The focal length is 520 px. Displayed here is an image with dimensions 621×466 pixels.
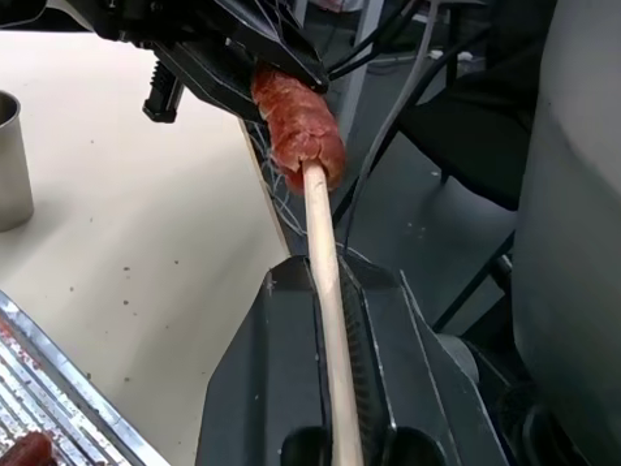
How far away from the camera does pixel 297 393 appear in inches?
2.39

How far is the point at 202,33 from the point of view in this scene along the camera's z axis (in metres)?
0.180

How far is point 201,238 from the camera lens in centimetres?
37.4

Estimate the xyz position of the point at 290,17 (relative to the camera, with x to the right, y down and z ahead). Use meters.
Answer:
(-0.007, -0.071, 0.168)

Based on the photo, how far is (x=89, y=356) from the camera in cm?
27.6

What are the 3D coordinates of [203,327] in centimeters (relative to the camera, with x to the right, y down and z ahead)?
(-6.6, 5.8, 31.2)

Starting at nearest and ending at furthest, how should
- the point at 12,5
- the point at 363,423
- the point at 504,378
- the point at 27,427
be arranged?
the point at 363,423, the point at 12,5, the point at 27,427, the point at 504,378

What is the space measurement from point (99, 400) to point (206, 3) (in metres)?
0.197

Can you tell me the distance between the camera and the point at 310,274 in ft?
0.277

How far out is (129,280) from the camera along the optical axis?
33.2 cm

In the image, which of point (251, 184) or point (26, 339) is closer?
point (26, 339)

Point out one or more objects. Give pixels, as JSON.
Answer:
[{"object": "skewer", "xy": [328, 314]}]

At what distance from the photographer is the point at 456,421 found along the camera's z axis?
0.061 metres

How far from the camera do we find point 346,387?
0.071m

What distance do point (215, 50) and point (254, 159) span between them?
11.11 inches

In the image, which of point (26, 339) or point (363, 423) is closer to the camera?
point (363, 423)

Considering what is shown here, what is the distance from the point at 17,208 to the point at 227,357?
34.1 centimetres

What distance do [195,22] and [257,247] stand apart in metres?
0.218
